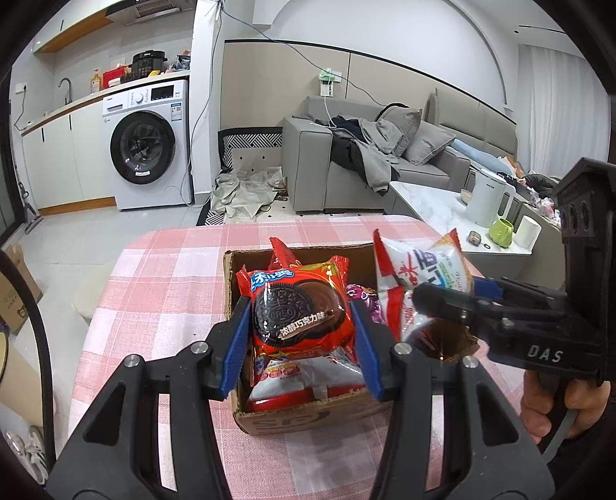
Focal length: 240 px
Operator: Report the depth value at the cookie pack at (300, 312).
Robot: That's 4.6 in.
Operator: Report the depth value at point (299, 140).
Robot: That's 48.1 in.
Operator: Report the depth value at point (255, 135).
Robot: That's 73.1 in.
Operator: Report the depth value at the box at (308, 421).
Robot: That's 5.7 in.
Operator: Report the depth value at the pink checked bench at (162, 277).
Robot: That's 13.5 in.
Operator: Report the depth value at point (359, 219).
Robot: That's 21.5 in.
